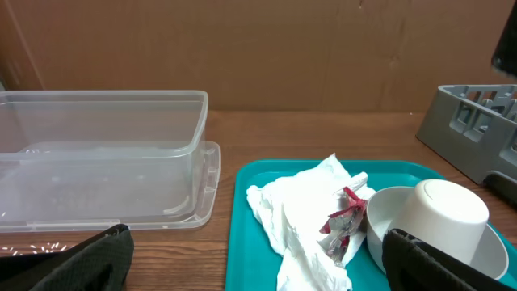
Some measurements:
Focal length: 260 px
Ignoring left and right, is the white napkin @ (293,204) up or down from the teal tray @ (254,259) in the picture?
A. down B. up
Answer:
B
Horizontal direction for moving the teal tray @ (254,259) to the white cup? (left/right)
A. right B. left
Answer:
A
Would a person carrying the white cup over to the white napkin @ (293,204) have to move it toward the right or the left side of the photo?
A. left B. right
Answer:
A
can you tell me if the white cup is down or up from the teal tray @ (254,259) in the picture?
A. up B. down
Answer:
A
